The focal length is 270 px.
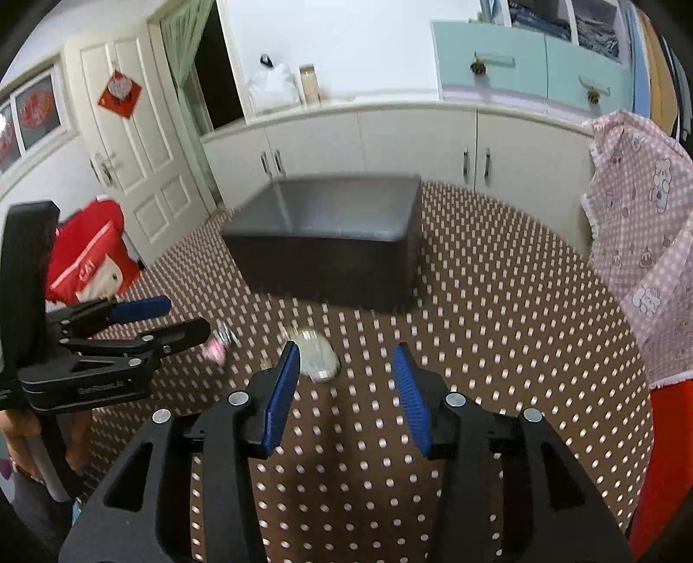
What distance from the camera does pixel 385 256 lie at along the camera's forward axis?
0.506 feet

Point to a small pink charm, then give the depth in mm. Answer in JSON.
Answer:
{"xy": [215, 348], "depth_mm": 183}

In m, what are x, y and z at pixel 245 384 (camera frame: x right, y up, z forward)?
(-0.067, -0.068, 0.165)

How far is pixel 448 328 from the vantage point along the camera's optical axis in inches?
6.80

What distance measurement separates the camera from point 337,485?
0.112 meters

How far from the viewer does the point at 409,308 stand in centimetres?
19.2

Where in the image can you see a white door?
(129,129)

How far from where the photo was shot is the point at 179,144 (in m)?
1.612

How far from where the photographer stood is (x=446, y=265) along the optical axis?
21.4 cm

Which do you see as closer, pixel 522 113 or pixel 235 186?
pixel 522 113

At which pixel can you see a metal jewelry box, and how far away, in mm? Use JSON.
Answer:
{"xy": [333, 242], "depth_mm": 159}

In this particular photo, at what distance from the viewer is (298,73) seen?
1025 mm

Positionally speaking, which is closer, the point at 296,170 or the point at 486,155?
the point at 486,155

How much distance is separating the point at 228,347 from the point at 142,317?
0.272 ft

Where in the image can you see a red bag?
(87, 256)

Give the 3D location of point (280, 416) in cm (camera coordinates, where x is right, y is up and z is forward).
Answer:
(-2.2, -4.5, 8.1)

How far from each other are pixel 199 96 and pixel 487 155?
2331 mm

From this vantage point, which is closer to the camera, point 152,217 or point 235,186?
point 235,186

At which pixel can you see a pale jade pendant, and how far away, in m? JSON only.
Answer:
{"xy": [318, 357], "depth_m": 0.164}

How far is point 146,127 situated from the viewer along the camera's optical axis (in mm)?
1250

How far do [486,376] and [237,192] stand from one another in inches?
49.24

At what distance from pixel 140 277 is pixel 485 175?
2.932 ft
